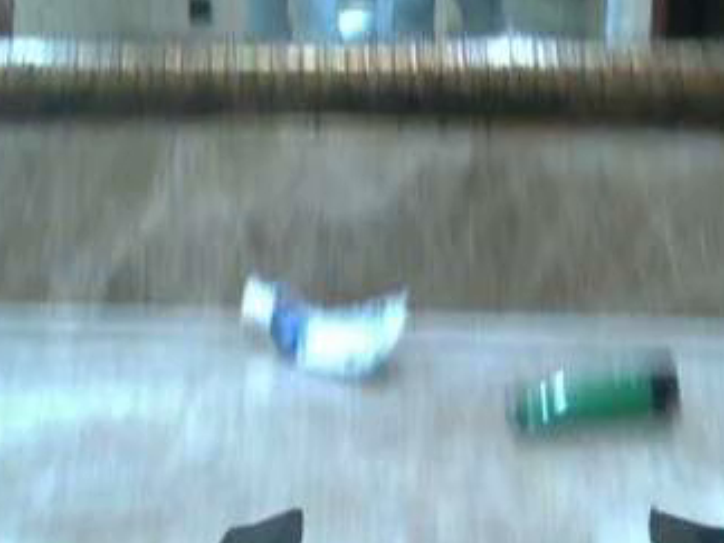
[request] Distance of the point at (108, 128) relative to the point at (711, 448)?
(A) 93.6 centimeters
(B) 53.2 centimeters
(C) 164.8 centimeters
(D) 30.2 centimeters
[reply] B
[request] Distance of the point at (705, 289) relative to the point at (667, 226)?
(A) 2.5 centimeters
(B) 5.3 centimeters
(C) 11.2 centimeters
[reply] B
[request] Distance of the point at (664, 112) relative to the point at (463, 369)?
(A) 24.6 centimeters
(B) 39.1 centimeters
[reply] A
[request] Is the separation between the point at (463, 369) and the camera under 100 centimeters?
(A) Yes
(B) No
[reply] A
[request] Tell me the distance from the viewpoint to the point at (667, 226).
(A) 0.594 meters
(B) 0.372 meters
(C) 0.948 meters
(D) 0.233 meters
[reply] A
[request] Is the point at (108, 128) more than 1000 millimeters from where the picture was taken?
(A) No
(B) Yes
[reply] A
